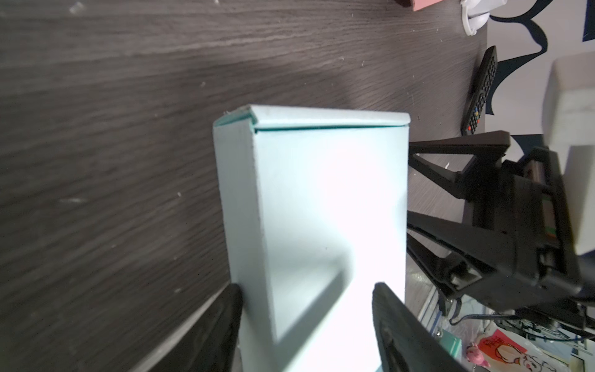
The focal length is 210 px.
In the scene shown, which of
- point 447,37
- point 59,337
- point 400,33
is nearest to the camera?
point 59,337

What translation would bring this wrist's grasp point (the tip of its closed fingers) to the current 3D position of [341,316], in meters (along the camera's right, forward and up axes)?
(0.019, 0.009, -0.013)

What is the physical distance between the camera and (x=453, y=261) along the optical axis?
148 millimetres

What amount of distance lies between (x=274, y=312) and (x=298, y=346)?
0.022 m

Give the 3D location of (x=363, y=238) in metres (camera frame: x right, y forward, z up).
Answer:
(0.031, 0.110, -0.030)

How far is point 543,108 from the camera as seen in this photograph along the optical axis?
45.6 centimetres

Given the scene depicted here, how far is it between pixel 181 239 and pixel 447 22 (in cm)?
37.6

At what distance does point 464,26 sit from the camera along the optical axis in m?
0.319

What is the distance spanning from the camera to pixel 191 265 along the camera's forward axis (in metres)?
0.093

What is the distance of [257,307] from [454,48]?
391 millimetres

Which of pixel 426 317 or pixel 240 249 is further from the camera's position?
pixel 426 317

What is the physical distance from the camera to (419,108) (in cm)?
23.9

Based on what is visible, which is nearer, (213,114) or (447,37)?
(213,114)

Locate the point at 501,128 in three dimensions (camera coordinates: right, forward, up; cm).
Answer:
(49.2, 52.1, 11.4)

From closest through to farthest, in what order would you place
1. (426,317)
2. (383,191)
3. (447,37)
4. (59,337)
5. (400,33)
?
1. (59,337)
2. (383,191)
3. (400,33)
4. (447,37)
5. (426,317)

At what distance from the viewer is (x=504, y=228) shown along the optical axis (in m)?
0.128

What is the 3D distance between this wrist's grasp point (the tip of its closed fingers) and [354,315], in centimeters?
3.4

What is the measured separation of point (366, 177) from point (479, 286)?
10.4cm

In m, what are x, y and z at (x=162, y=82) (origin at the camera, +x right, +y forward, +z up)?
(-0.056, 0.081, 0.034)

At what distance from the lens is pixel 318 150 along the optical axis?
0.279 feet

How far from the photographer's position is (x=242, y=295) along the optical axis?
9.5 cm

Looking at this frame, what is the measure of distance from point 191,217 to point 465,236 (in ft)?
0.492

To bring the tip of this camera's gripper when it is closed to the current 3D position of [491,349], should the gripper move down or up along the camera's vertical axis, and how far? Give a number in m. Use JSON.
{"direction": "down", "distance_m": 0.405}

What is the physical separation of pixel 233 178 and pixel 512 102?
26.59 inches

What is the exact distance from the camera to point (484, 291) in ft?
0.432

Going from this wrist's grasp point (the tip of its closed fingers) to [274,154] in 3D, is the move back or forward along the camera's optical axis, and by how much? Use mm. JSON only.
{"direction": "back", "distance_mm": 21}

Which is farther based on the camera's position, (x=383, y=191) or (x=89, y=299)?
(x=383, y=191)
